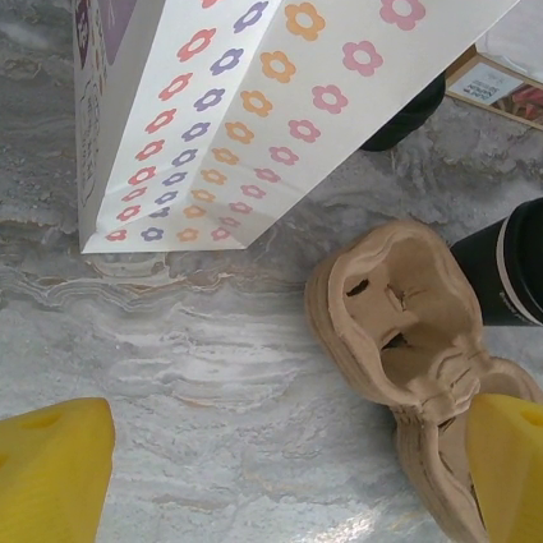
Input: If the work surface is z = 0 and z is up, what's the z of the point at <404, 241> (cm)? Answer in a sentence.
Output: Measured up from the work surface, the point at <404, 241> is at 6.8 centimetres.
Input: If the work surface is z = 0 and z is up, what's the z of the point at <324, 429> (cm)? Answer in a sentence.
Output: Relative to the work surface, the height of the point at <324, 429> is 0.0 centimetres.
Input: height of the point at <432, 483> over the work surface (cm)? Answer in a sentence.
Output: Relative to the work surface, the height of the point at <432, 483> is 6.7 centimetres.
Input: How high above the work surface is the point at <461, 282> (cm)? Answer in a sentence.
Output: Measured up from the work surface, the point at <461, 282> is at 6.3 centimetres.
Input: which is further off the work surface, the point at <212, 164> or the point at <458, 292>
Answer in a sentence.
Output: Of the point at <212, 164> and the point at <458, 292>, the point at <212, 164> is higher.
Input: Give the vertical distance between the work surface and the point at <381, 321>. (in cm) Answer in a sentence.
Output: The point at <381, 321> is 3.0 centimetres above the work surface.
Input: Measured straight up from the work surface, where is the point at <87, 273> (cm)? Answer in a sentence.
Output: Measured up from the work surface, the point at <87, 273> is at 0.0 centimetres.
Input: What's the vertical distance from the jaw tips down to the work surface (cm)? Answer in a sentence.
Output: The fingertips are 24.1 centimetres off the work surface.
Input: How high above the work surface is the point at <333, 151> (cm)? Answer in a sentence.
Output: The point at <333, 151> is 15.8 centimetres above the work surface.
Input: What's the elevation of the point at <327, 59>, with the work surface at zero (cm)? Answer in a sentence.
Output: Relative to the work surface, the height of the point at <327, 59> is 20.1 centimetres.
